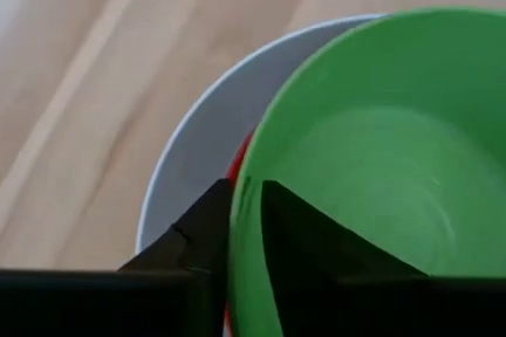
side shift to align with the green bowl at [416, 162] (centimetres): 5.6 right
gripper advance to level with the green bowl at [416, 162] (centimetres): 1.4
